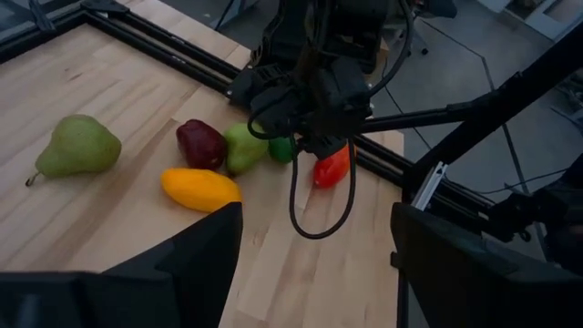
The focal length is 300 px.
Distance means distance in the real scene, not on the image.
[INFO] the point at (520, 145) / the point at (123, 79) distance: 3584 millimeters
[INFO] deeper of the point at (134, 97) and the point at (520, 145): the point at (520, 145)
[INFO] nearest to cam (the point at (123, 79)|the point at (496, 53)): the point at (123, 79)
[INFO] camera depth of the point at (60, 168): 367 millimeters
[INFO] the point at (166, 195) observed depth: 431 millimeters
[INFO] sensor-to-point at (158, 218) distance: 409 millimeters
